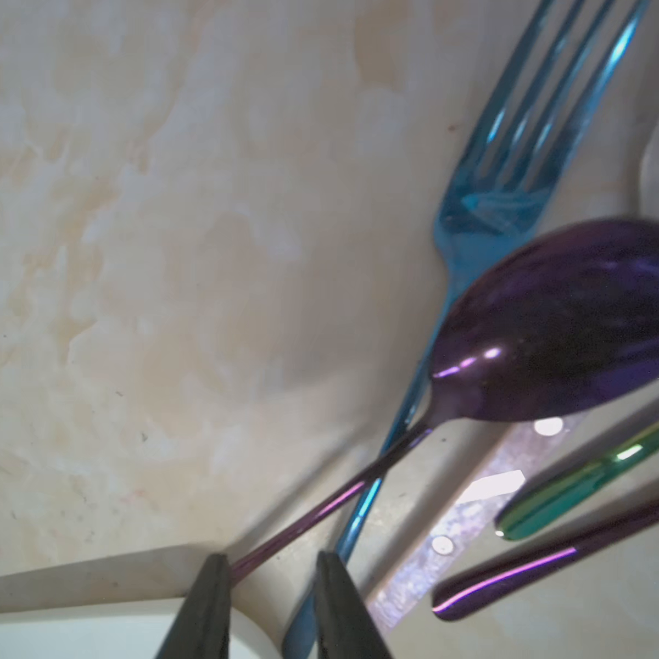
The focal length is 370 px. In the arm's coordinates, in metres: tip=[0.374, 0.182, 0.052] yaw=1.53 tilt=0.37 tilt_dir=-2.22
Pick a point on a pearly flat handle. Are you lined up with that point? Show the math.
Pearly flat handle: pixel (459, 514)
Spot straight below the gripper: (326, 471)
Gap right in the picture ≈ 0.043 m
Gap up in the picture ≈ -0.005 m
Picture right, in the arm's axes = (cos(yaw), sin(yaw)) = (cos(1.53), sin(1.53)) = (0.041, 0.999)
Picture up, in the arm's axes = (-sin(yaw), cos(yaw)) = (-0.999, 0.041)
Move = gap right · picture right + gap up · picture up = 0.043 · (0.041, 0.999) + (-0.005) · (-0.999, 0.041) = (0.007, 0.043) m
New position = tip + move = (0.374, 0.182) + (0.007, 0.043) = (0.381, 0.225) m
Distance to move = √(0.007² + 0.043²) = 0.044 m
Lined up (within 0.02 m)? 0.044 ≥ 0.02, so no
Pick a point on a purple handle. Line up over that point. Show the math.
Purple handle: pixel (614, 530)
Spot straight below the gripper: (326, 471)
Gap right in the picture ≈ 0.083 m
Gap up in the picture ≈ -0.002 m
Picture right, in the arm's axes = (cos(yaw), sin(yaw)) = (cos(1.53), sin(1.53)) = (0.041, 0.999)
Picture up, in the arm's axes = (-sin(yaw), cos(yaw)) = (-0.999, 0.041)
Move = gap right · picture right + gap up · picture up = 0.083 · (0.041, 0.999) + (-0.002) · (-0.999, 0.041) = (0.005, 0.083) m
New position = tip + move = (0.374, 0.182) + (0.005, 0.083) = (0.379, 0.265) m
Distance to move = √(0.005² + 0.083²) = 0.083 m
Lined up already (within 0.02 m)? 0.083 ≥ 0.02, so no
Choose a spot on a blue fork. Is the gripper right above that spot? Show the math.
Blue fork: pixel (498, 188)
Spot straight below the gripper: (326, 471)
Gap right in the picture ≈ 0.041 m
Gap up in the picture ≈ 0.085 m
Picture right, in the arm's axes = (cos(yaw), sin(yaw)) = (cos(1.53), sin(1.53)) = (0.041, 0.999)
Picture up, in the arm's axes = (-sin(yaw), cos(yaw)) = (-0.999, 0.041)
Move = gap right · picture right + gap up · picture up = 0.041 · (0.041, 0.999) + 0.085 · (-0.999, 0.041) = (-0.083, 0.044) m
New position = tip + move = (0.374, 0.182) + (-0.083, 0.044) = (0.291, 0.226) m
Distance to move = √((-0.083)² + 0.044²) = 0.094 m
Lined up (within 0.02 m)? 0.094 ≥ 0.02, so no
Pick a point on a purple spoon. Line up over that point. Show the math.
Purple spoon: pixel (578, 324)
Spot straight below the gripper: (326, 471)
Gap right in the picture ≈ 0.055 m
Gap up in the picture ≈ 0.057 m
Picture right, in the arm's axes = (cos(yaw), sin(yaw)) = (cos(1.53), sin(1.53)) = (0.041, 0.999)
Picture up, in the arm's axes = (-sin(yaw), cos(yaw)) = (-0.999, 0.041)
Move = gap right · picture right + gap up · picture up = 0.055 · (0.041, 0.999) + 0.057 · (-0.999, 0.041) = (-0.055, 0.057) m
New position = tip + move = (0.374, 0.182) + (-0.055, 0.057) = (0.319, 0.239) m
Distance to move = √((-0.055)² + 0.057²) = 0.079 m
Lined up already (within 0.02 m)? 0.079 ≥ 0.02, so no
